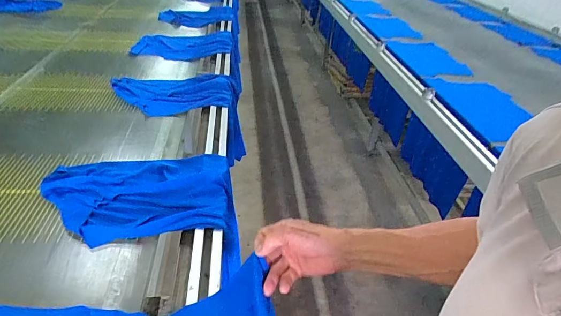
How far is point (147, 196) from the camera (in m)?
0.72
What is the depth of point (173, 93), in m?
1.09
